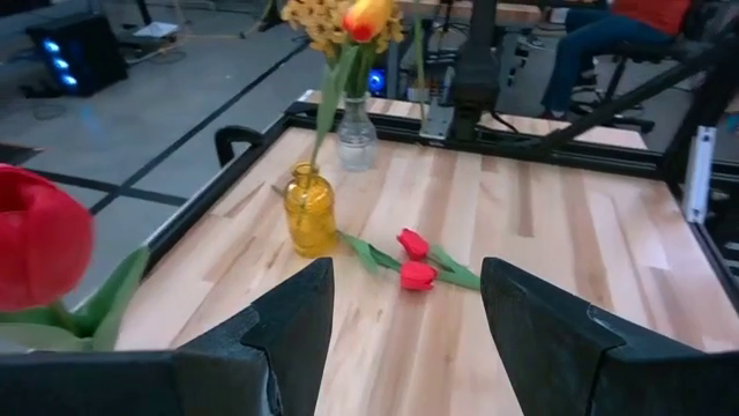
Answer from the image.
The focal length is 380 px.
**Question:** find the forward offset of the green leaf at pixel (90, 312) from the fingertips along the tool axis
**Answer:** about 37 mm

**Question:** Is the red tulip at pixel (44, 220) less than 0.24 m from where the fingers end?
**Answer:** yes

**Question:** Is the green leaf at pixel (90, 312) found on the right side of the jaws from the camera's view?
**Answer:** no

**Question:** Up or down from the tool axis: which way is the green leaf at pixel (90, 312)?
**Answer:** down

